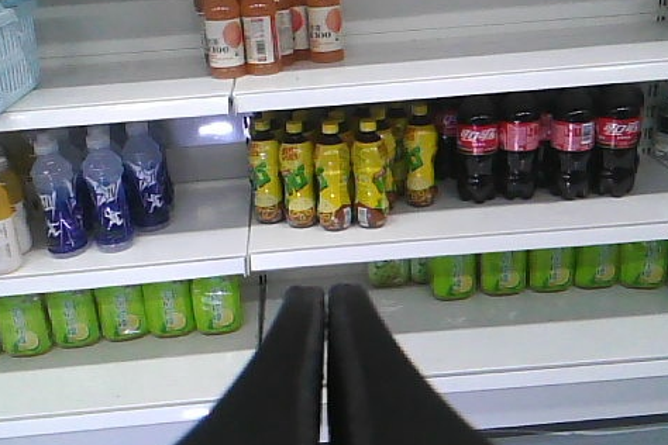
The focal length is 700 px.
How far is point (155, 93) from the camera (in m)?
1.176
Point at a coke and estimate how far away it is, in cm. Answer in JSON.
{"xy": [479, 127], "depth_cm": 132.1}
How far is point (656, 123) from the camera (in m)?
1.556
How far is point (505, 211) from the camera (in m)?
1.338
